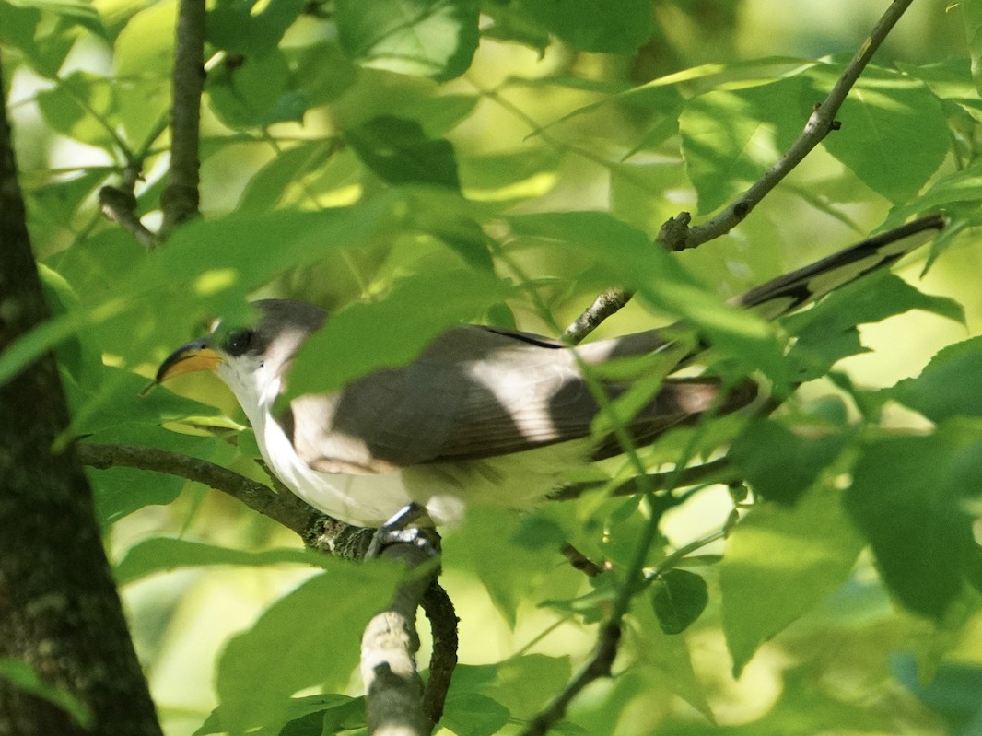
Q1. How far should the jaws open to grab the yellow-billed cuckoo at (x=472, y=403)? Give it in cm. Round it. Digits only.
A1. 6

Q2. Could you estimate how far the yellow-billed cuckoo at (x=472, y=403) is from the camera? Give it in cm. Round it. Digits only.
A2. 63

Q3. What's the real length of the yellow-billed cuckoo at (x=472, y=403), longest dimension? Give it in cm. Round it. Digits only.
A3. 27

